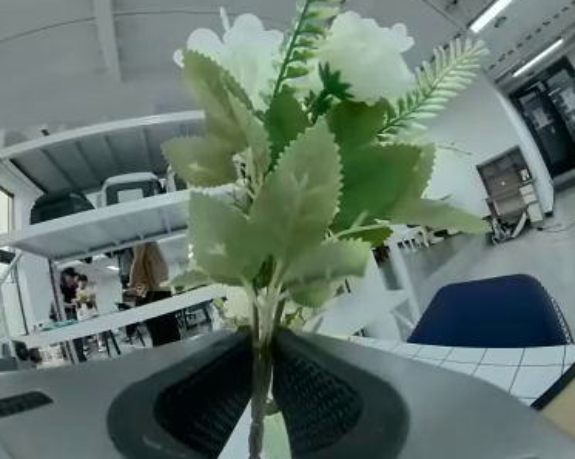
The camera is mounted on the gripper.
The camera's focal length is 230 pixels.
> Estimate the camera's range to point (464, 108). (in cm)
309 cm
> How far is it from point (144, 310) over to point (400, 256) (cm)?
138 cm
> Please report the distance between the lens and point (188, 165). (in cm)
9 cm
> What's the length of the vector from point (188, 165) to point (158, 157) (cm)?
147 cm
> Point (131, 82) vs point (433, 43): is the first one nearer the camera? Write 1 for yes and 0 for no.
1
> Measure how far point (464, 108) and point (131, 82) are from each other. (in cm)
459 cm
